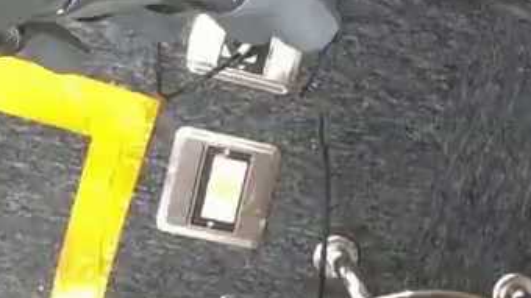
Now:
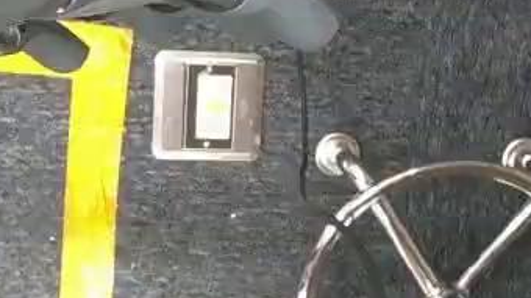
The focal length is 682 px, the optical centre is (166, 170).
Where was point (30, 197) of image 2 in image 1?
[27, 244]
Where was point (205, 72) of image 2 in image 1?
[222, 155]
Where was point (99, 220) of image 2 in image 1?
[90, 279]
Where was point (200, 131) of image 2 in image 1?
[206, 211]
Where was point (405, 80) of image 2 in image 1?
[413, 197]
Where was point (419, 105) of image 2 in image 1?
[422, 223]
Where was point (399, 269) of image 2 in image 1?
out of view
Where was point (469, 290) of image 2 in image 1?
out of view
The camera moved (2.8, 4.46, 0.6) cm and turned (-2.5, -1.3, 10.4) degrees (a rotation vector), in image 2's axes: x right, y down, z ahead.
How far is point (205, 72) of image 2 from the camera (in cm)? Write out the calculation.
Match in image 1: (222, 155)
Lens distortion: small
Corrected for the turn = (222, 155) rotated by (2.5, 1.3, -10.4) degrees = (231, 114)
Shift in y = 114 − 72 = 42 px
Pixels from centre = 114 − 170 = -56 px
Depth = (focal length × move down − pixels from centre × move ahead) ÷ shift = (682 × 4.46 − (-56) × 0.6) ÷ 42 = (3041.72 − (-33.6)) ÷ 42 = 3075.32 ÷ 42 = 73.2 cm
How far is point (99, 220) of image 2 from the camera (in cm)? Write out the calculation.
Match in image 1: (90, 279)
Lens distortion: small
Corrected for the turn = (90, 279) rotated by (2.5, 1.3, -10.4) degrees = (124, 259)
Shift in y = 259 − 220 = 39 px
Pixels from centre = 259 − 170 = 89 px
Depth = (focal length × move down − pixels from centre × move ahead) ÷ shift = (682 × 4.46 − 89 × 0.6) ÷ 39 = (3041.72 − 53.4) ÷ 39 = 2988.32 ÷ 39 = 76.6 cm
